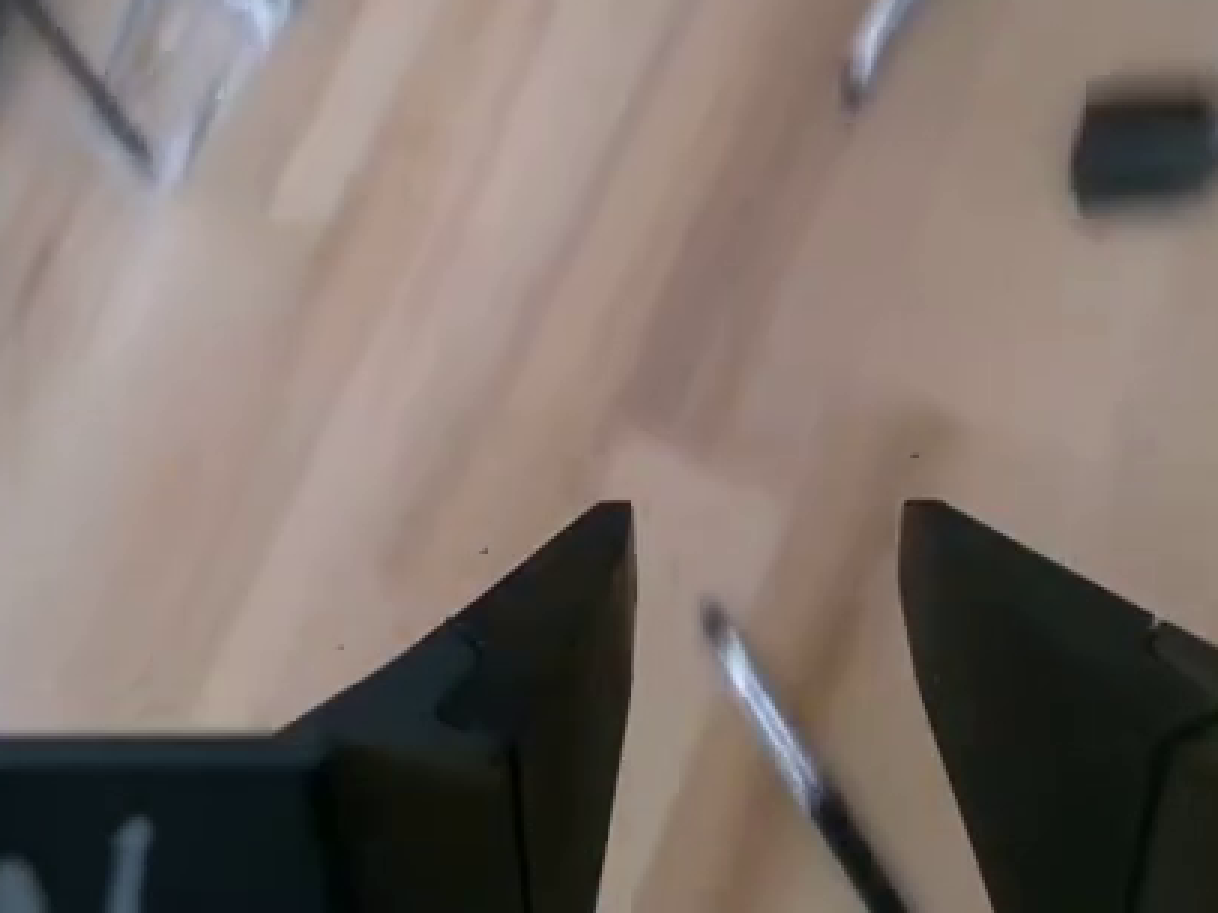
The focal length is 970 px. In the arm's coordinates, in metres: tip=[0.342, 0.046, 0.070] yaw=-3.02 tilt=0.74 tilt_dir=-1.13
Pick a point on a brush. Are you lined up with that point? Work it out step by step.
Brush: pixel (788, 752)
Spot straight below the gripper: (864, 624)
Offset right in the image ≈ -0.016 m
Offset up in the image ≈ -0.022 m
Image right, in the arm's axes = (cos(yaw), sin(yaw)) = (cos(-3.02), sin(-3.02)) = (-0.993, -0.121)
Image up, in the arm's axes = (-sin(yaw), cos(yaw)) = (0.121, -0.993)
Move = offset right × image right + offset up × image up = -0.016 × (-0.993, -0.121) + (-0.022) × (0.121, -0.993) = (0.013, 0.024) m
Goal = tip + move = (0.342, 0.046) + (0.013, 0.024) = (0.355, 0.070) m
Distance to move = √(0.013² + 0.024²) = 0.027 m
Lined up (within 0.02 m)? 0.027 ≥ 0.02, so no
